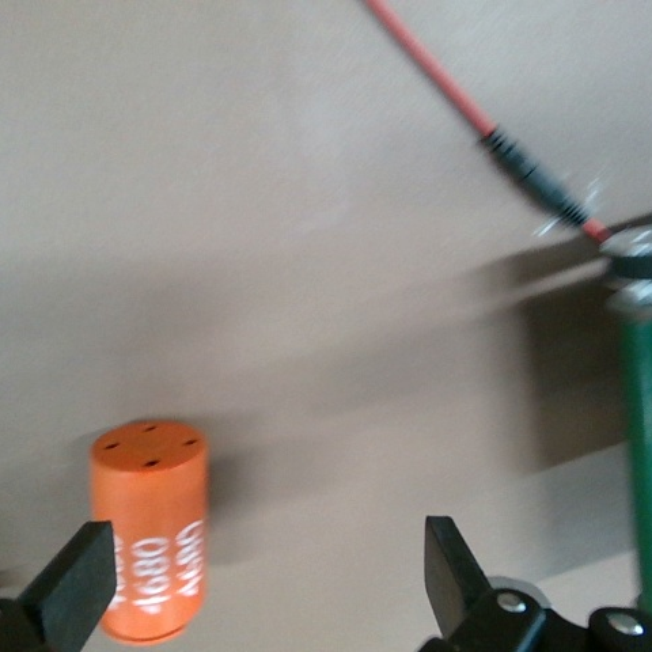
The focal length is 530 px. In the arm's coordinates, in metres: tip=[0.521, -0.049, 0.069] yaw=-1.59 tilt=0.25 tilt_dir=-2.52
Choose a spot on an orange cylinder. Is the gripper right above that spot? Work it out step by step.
Orange cylinder: at (148, 465)
Spot straight below the gripper: (256, 420)
Offset right in the image: about -0.044 m
Offset up in the image: about -0.001 m
Image right, in the arm's axes = (cos(yaw), sin(yaw)) = (cos(-1.59), sin(-1.59)) = (-0.019, -1.000)
Image up, in the arm's axes = (-sin(yaw), cos(yaw)) = (1.000, -0.019)
Move = offset right * image right + offset up * image up = -0.044 * (-0.019, -1.000) + (-0.001) * (1.000, -0.019) = (0.000, 0.044) m
New position = tip + move = (0.521, -0.049) + (0.000, 0.044) = (0.521, -0.005) m
Distance to move = sqrt(0.000^2 + 0.044^2) = 0.044 m
Lined up (within 0.02 m)? 0.044 >= 0.02, so no
